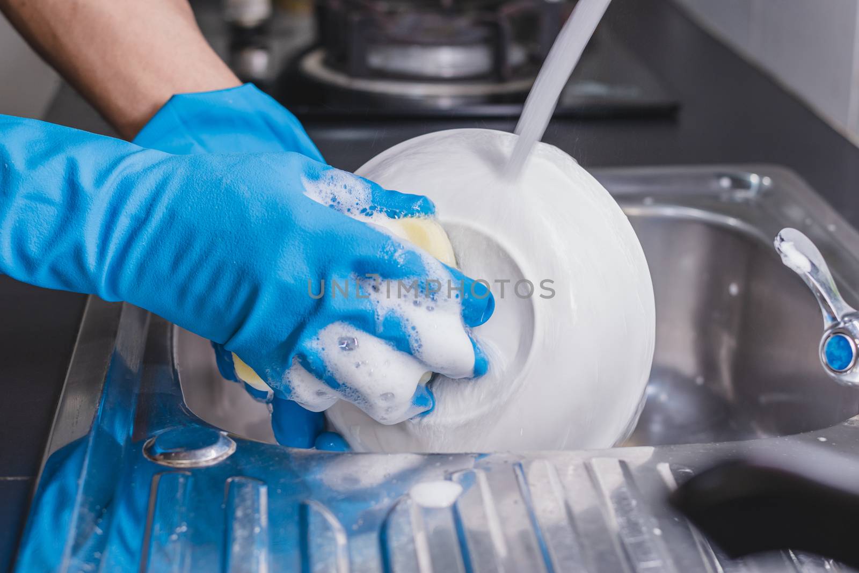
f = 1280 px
Which is the more faraway one, the white ceramic bowl or the gas stove burner at (407,87)?
The gas stove burner
If I'm looking through this camera, how far away is the yellow sponge? Use inches. A rough figure will do. Say it as you would aloud.
Twenty-five inches
Estimate the real-world distance between the yellow sponge at (401,229) and the gas stove burner at (407,87). Use inches. A rough figure will do. Say it as you would aloud.
Twenty-two inches
How far into the scene is the spot at (248,115), counting from the camera? Use inches. A rough figure will do. Say it as you would aloud.
Thirty-two inches
Tell me the distance between the camera and the spot at (314,288). Use inches. A rough figure will do. Say it as you would aloud.
Twenty-five inches
How distant is the spot at (314,288) from the white ceramic bowl at (530,336)? Use inches. A rough figure will do. Say it as you would aloud.
Four inches
